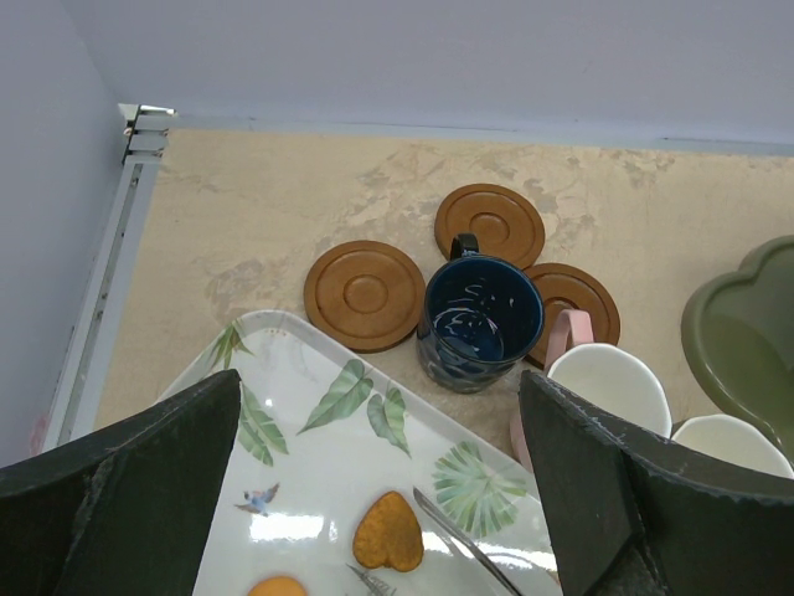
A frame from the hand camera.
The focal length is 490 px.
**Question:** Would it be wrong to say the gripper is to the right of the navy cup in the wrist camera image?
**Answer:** yes

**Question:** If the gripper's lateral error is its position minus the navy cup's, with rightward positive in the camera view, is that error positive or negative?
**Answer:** negative

